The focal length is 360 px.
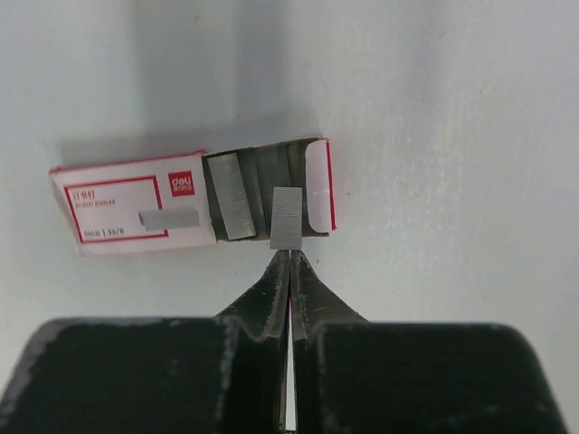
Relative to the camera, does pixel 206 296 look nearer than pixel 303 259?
No

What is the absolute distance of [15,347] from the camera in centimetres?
19.2

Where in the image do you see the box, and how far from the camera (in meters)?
(137,208), 0.153 meters

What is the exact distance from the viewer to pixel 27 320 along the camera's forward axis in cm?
18.7

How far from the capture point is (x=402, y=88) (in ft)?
0.46

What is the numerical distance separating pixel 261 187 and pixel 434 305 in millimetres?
98

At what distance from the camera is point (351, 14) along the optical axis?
0.13 m

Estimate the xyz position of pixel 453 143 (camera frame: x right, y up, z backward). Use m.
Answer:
(0.066, 0.031, -0.144)

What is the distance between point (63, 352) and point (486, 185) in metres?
0.16

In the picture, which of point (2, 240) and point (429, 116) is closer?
point (429, 116)

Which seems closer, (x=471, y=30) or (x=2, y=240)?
(x=471, y=30)

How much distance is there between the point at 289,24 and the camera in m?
0.14

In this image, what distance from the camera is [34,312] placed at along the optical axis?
18.5cm

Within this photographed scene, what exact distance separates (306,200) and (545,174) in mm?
100

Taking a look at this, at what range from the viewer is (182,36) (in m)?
0.14

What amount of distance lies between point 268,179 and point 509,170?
10.0 centimetres

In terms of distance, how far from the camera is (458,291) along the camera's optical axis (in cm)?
16.2

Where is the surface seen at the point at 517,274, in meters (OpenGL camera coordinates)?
(0.101, -0.025, -0.157)
